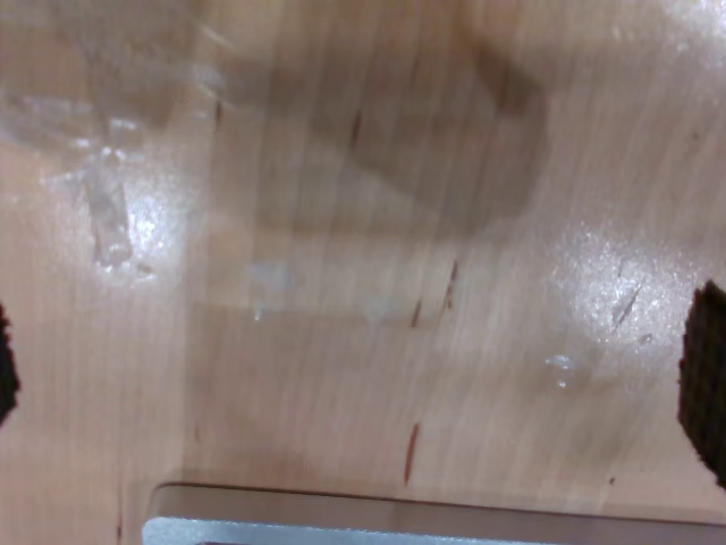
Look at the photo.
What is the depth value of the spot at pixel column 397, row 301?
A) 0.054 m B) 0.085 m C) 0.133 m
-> C
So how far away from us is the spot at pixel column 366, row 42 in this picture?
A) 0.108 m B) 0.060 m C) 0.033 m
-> A
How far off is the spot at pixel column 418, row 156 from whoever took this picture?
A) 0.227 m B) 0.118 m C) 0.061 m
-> B
